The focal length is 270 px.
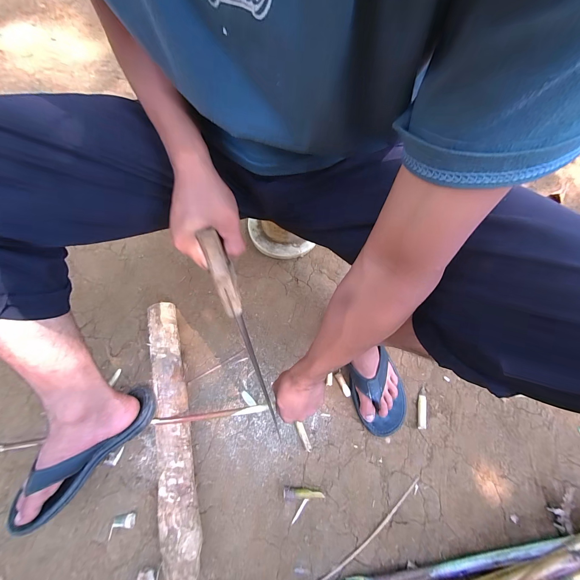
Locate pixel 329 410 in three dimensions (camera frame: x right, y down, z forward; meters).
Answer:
(0.086, 0.262, 0.580)

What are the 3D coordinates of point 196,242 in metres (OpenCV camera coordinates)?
(-0.101, -0.052, 0.290)

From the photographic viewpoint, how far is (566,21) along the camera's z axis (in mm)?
102

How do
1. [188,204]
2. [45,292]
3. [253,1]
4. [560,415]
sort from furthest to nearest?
[560,415]
[45,292]
[188,204]
[253,1]

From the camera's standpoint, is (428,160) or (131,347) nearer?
(428,160)

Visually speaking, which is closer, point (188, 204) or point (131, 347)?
point (188, 204)

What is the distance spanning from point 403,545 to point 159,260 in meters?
0.810

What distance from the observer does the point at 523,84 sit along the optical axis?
121mm

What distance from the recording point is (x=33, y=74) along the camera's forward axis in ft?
3.001

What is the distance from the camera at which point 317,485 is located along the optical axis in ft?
1.740

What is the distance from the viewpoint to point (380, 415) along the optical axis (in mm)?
559

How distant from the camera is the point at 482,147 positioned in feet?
0.481

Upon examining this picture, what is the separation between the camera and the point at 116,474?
1.754 feet

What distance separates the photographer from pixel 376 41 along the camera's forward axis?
0.530ft

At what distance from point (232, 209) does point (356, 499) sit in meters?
0.585

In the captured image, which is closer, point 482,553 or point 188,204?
point 188,204

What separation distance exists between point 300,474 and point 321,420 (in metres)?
0.108

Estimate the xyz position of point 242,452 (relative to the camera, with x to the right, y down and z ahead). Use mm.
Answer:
(-98, 335, 551)

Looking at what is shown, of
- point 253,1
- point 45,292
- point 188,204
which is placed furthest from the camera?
point 45,292

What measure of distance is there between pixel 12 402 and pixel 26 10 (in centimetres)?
148.5

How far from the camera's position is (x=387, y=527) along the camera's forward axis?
512 mm

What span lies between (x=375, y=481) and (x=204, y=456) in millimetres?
352

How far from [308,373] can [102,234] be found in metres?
0.336
